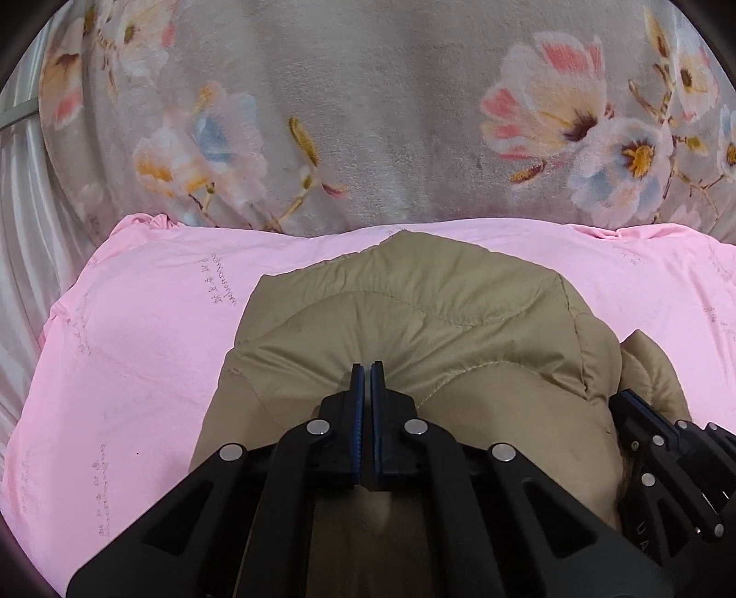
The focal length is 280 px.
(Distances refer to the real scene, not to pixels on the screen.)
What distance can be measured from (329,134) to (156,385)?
321 mm

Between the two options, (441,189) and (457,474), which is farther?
(441,189)

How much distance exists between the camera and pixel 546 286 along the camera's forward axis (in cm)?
12.7

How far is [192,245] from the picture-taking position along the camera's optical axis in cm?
33.9

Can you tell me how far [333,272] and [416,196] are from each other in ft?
0.763

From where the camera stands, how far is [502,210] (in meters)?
0.340

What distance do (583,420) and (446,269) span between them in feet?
0.325

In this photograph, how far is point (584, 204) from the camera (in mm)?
303

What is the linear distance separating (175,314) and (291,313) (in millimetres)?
196

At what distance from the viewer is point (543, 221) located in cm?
31.6

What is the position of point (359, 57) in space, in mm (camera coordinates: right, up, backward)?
(-9, 249, -214)

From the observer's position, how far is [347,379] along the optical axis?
0.119 metres

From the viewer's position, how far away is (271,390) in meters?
0.115

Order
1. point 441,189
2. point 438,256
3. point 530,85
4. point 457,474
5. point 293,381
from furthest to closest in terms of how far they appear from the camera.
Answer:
point 441,189
point 530,85
point 438,256
point 293,381
point 457,474

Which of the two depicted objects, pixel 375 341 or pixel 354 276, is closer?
pixel 375 341

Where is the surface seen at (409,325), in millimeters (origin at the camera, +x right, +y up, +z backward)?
(19, -12, -127)

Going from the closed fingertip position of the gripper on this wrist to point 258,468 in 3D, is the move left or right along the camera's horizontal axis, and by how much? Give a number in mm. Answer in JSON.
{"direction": "left", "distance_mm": 30}

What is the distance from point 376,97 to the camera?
24.9 cm

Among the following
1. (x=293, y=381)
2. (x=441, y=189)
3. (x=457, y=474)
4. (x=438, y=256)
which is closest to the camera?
(x=457, y=474)

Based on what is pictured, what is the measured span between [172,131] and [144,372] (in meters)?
0.326

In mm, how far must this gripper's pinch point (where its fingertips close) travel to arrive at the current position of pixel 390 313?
30

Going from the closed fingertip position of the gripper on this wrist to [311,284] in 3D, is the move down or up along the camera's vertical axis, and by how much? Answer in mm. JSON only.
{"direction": "up", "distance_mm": 42}

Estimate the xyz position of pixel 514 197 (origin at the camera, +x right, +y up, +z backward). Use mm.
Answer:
(194, 134, -322)

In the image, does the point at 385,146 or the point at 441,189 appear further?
the point at 441,189

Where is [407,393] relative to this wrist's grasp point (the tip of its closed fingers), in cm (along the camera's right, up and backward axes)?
(1.7, -0.4, 1.9)

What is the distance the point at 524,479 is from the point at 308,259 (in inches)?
12.41

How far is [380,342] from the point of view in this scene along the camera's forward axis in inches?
4.93
